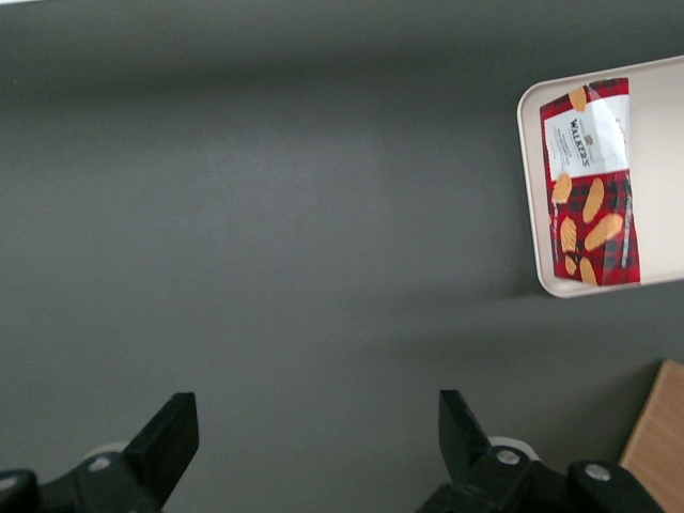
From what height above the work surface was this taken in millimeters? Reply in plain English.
It's 532 millimetres up.
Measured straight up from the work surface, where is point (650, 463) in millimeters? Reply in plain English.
It's 40 millimetres up.
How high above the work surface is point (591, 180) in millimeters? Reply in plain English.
It's 71 millimetres up.
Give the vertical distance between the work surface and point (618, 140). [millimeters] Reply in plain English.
Its height is 98 millimetres.
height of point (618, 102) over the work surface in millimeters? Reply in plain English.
Its height is 97 millimetres.
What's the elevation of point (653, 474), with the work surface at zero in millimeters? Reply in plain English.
It's 48 millimetres up.
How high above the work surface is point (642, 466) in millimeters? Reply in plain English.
It's 35 millimetres up.
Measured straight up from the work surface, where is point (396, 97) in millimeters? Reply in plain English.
Its height is 0 millimetres.
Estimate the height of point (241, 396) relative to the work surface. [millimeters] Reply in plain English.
It's 0 millimetres up.
